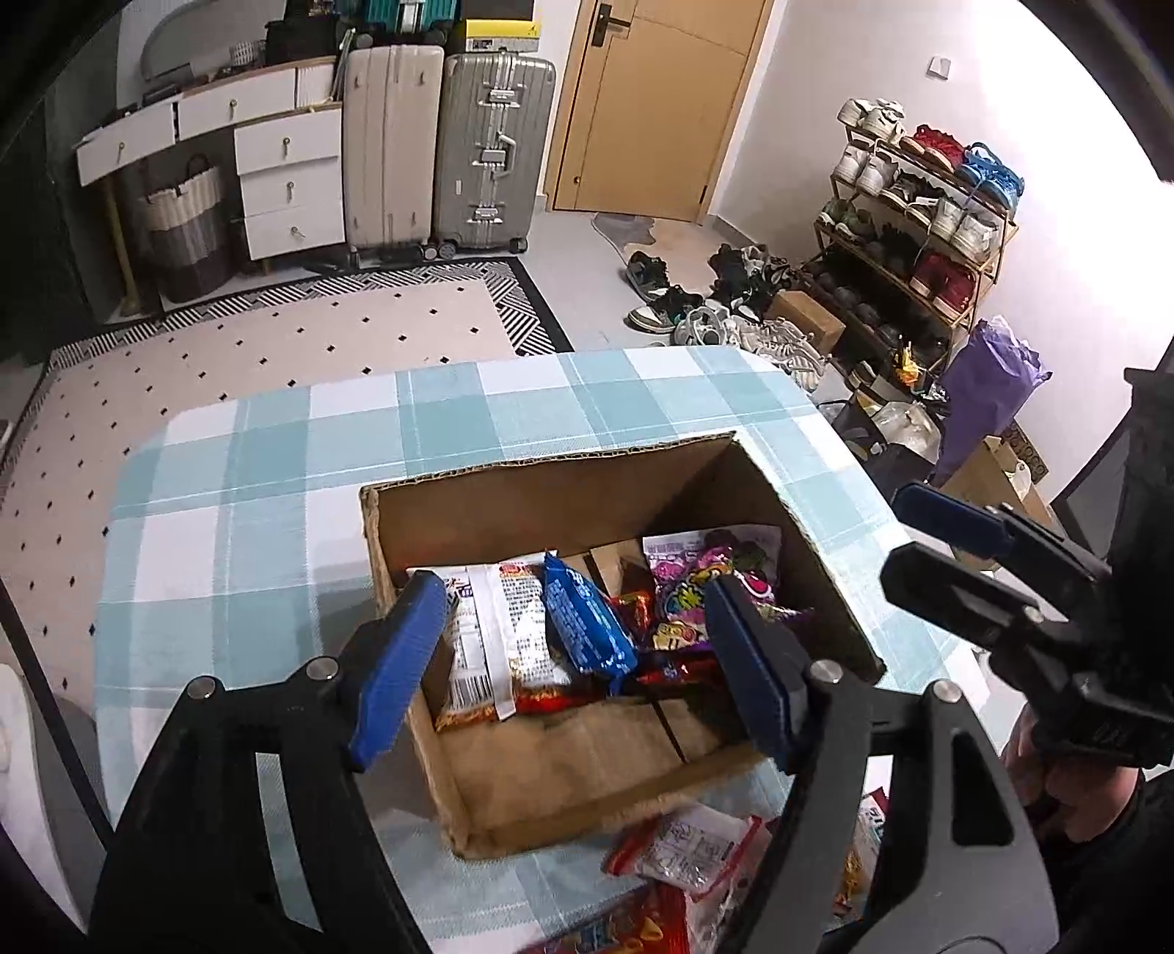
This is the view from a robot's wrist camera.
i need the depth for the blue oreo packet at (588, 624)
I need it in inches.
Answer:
Roughly 8.1 inches.
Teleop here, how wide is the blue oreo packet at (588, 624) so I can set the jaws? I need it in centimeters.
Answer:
Approximately 2.8 centimeters.
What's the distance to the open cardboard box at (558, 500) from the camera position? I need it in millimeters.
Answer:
I'd say 231 millimeters.
